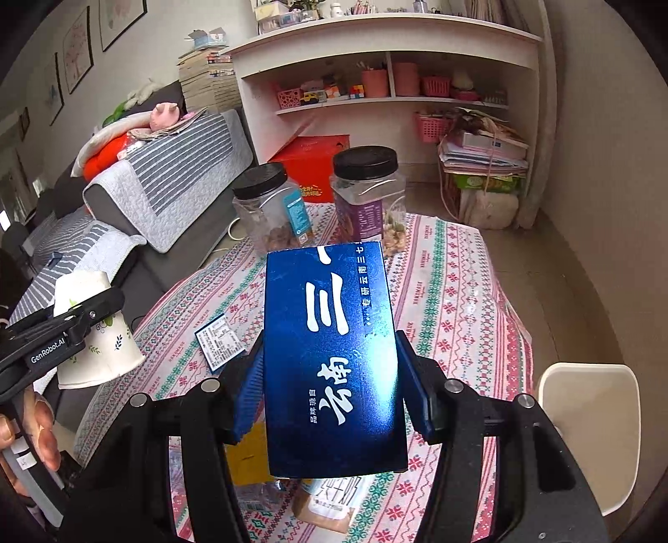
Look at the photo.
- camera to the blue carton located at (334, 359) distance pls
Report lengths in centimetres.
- It's about 10.0 cm away.
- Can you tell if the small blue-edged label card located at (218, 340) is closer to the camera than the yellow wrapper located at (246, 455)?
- No.
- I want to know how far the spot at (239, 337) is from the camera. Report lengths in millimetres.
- Roughly 343 mm from the viewpoint.
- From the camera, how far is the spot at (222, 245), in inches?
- It's roughly 39.3 in from the lens.
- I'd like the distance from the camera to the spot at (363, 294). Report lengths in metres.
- 0.110 m or so.
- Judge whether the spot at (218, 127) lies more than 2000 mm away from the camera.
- No.
